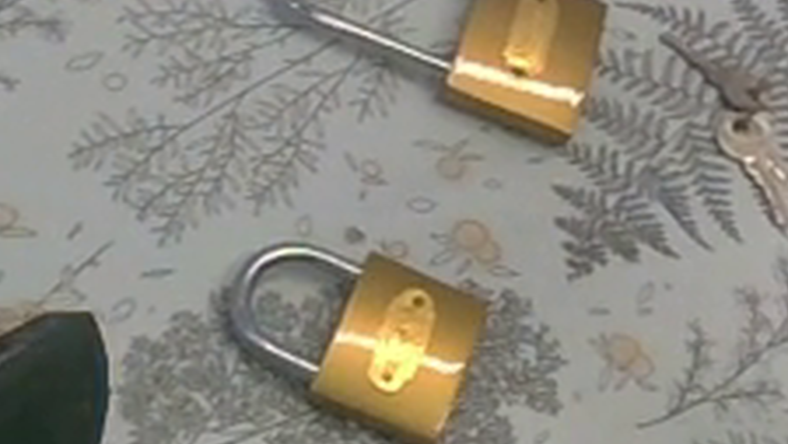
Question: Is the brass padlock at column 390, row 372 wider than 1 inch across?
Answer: yep

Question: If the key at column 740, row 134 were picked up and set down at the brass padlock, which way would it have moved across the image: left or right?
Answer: left

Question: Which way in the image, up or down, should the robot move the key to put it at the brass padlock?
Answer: down

